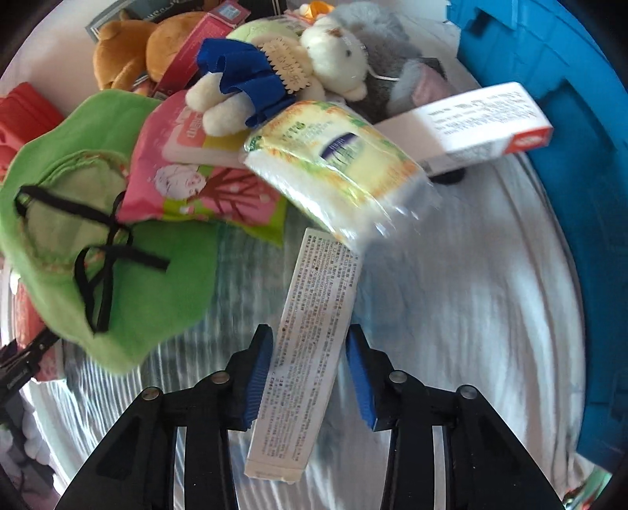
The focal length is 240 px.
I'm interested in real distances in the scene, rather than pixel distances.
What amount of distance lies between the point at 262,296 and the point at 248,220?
0.155 ft

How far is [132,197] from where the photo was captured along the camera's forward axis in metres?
0.10

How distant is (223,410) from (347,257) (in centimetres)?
8.7

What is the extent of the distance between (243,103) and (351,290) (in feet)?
0.36

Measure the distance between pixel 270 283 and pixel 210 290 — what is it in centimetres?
3.7

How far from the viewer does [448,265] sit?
0.452 ft

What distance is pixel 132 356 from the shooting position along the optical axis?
0.347 feet

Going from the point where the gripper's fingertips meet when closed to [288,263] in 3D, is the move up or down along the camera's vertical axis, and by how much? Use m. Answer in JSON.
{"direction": "up", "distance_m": 0.039}

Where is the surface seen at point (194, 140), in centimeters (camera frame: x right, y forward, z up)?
(-6.7, 11.6, 7.5)

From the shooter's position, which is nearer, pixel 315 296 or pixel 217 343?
pixel 315 296

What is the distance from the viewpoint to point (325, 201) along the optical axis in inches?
3.87

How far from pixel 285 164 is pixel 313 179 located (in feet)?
0.05

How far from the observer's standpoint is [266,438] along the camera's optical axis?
0.10m

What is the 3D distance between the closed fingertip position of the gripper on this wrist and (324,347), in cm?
2.1

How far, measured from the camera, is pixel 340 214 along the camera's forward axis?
9.8cm

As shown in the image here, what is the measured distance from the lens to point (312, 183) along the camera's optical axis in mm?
98

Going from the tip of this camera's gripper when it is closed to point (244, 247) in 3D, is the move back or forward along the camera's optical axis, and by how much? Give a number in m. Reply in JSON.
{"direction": "forward", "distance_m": 0.023}

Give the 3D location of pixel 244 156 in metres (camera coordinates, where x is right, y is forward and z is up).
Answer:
(-0.034, 0.115, 0.059)

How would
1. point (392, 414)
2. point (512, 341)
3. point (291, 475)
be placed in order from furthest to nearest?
point (512, 341)
point (291, 475)
point (392, 414)

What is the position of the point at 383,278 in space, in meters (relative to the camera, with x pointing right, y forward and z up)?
(0.044, 0.141, -0.006)

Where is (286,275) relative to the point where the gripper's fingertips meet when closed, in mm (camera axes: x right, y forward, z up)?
(-15, 17, 32)

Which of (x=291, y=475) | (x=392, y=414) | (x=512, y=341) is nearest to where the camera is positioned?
(x=392, y=414)

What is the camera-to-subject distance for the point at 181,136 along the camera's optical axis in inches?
4.55

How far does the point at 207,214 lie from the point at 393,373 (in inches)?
4.50

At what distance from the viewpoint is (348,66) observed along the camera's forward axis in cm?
9.8

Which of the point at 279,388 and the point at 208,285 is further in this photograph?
the point at 208,285

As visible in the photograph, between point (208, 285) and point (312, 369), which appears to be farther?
point (208, 285)
